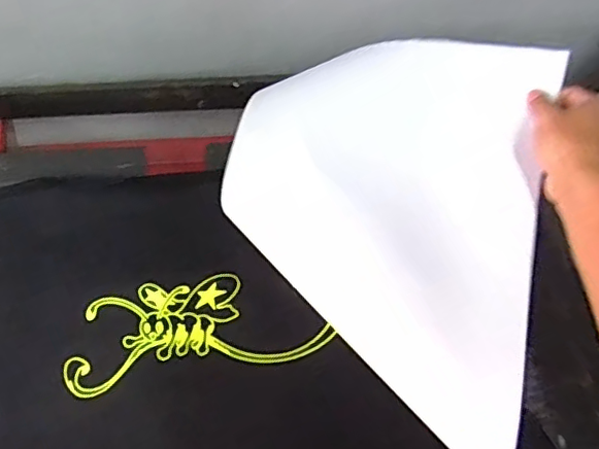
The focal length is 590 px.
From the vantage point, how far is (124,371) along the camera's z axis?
1.769ft

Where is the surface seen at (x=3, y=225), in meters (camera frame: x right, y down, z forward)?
(-0.314, 0.001, 0.576)

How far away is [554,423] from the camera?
0.610 meters

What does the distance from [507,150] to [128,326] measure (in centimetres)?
41.5

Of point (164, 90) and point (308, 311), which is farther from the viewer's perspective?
point (164, 90)

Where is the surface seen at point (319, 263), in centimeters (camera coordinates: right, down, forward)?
(1.5, 3.7, 59.1)

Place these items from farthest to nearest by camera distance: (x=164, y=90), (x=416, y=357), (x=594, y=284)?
(x=164, y=90), (x=416, y=357), (x=594, y=284)

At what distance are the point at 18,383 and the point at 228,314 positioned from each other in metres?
0.208

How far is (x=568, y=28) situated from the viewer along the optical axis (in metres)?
0.873

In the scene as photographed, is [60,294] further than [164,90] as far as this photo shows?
No

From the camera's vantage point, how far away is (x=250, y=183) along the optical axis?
1.969 ft

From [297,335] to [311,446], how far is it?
101 millimetres

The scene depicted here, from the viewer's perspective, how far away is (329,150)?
1.980 feet

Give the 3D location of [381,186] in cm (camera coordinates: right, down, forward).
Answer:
(7.6, -3.8, 59.5)

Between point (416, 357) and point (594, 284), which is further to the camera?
point (416, 357)

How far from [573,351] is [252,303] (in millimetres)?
329

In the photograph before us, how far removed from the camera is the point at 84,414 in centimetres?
52.0

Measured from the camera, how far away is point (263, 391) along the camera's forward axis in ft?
1.865

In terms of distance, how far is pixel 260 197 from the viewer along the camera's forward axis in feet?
1.967

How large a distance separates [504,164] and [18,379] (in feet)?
1.688

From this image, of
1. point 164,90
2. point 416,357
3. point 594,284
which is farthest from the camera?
point 164,90

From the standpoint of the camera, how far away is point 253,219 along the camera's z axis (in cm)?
60.3

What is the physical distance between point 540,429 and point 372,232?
23.8 centimetres
